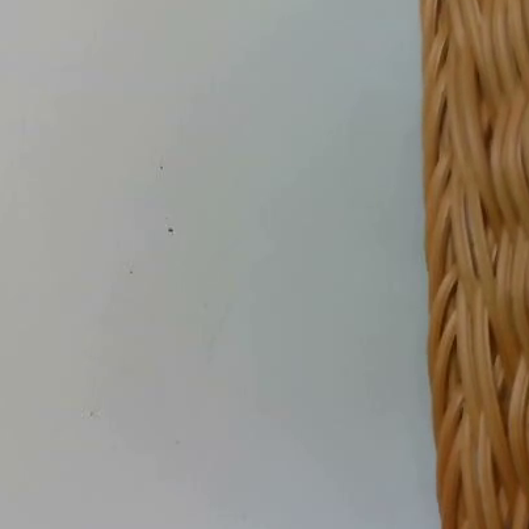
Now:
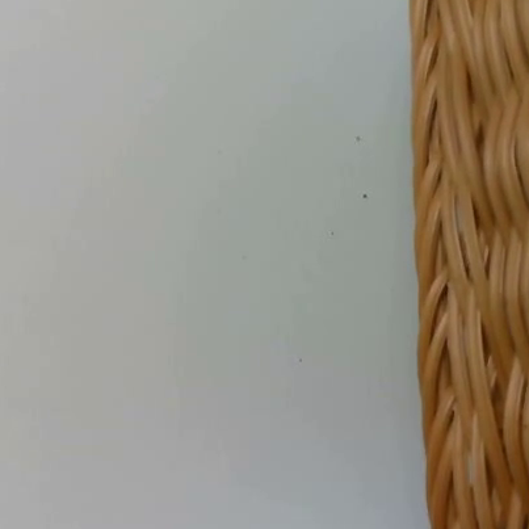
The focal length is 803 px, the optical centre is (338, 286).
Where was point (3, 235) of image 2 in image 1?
out of view
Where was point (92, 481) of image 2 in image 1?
out of view
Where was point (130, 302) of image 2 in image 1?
out of view
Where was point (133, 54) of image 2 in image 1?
out of view
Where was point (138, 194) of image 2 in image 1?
out of view
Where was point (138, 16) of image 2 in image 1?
out of view
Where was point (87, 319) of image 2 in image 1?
out of view
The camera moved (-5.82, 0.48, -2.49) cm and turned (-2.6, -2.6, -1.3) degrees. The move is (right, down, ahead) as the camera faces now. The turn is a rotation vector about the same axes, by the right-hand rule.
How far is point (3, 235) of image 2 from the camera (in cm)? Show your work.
Match in image 1: out of view, so can't triangulate
Estimated depth ≈ 26.4 cm
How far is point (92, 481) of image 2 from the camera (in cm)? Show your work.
Match in image 1: out of view, so can't triangulate
Estimated depth ≈ 27.2 cm
